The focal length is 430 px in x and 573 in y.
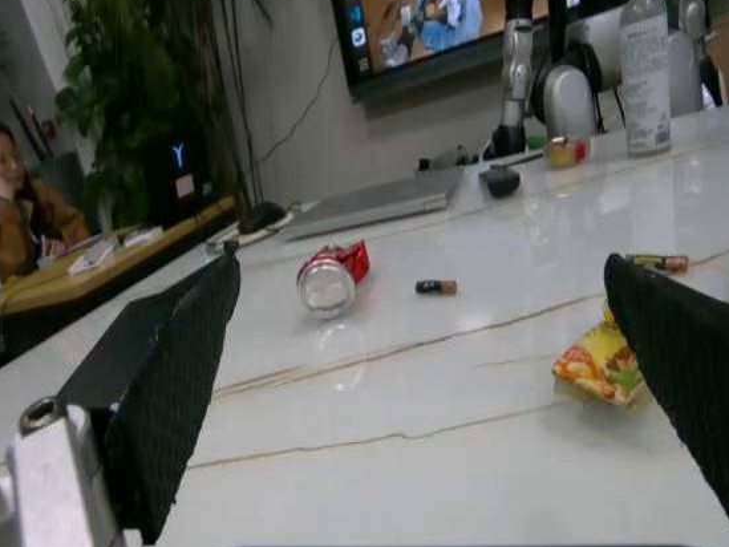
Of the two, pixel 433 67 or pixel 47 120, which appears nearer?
pixel 433 67

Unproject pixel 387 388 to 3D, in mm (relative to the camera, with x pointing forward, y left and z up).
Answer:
(333, -18, -66)

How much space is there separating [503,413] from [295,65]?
2.718m

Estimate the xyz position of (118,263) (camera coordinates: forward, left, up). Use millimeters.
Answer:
(1329, 750, 23)

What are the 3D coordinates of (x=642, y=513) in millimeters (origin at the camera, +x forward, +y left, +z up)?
(194, -127, -82)

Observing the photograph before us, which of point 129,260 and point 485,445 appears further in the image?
point 129,260

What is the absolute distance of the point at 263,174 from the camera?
299.5cm

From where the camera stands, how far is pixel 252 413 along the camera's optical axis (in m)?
0.361

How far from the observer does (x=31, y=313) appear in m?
1.289

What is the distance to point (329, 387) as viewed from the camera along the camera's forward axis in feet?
1.172

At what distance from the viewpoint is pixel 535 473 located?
0.754 feet

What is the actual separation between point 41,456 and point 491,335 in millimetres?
319

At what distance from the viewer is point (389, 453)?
27.6 centimetres

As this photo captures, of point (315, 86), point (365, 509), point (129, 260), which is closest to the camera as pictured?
point (365, 509)

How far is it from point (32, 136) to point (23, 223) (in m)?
1.705

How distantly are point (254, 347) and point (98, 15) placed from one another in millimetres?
2627

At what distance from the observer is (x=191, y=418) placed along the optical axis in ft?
0.310

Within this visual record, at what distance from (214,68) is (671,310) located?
2.925 meters

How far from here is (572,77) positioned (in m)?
0.858

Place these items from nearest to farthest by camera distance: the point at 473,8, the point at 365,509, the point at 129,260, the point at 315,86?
the point at 365,509 → the point at 129,260 → the point at 473,8 → the point at 315,86

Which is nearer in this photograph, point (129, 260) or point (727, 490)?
point (727, 490)

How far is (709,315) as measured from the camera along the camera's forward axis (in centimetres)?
8.2

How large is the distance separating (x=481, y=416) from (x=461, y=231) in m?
0.313
